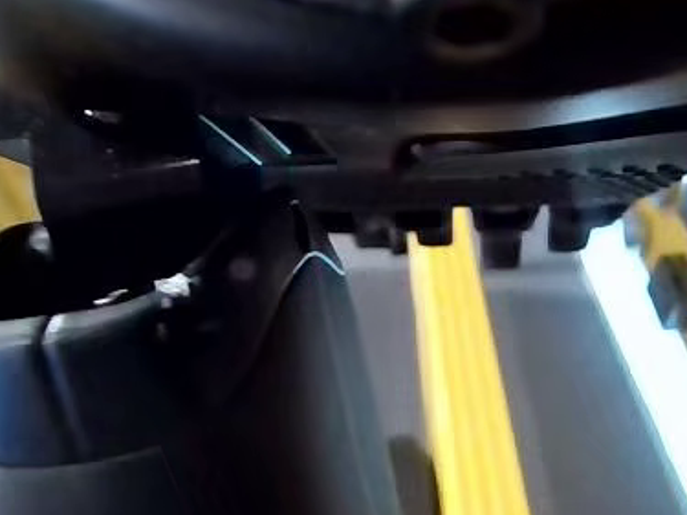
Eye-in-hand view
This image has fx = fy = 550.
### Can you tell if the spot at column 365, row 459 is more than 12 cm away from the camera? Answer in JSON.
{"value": false}

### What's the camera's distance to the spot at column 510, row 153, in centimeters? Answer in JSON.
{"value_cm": 6.6}

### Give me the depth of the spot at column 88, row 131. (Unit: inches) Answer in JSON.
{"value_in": 2.7}

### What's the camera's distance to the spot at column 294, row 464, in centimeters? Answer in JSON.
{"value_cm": 6.7}

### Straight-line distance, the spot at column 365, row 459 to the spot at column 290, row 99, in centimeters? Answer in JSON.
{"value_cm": 5.4}

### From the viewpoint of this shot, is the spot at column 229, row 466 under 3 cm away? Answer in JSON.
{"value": false}

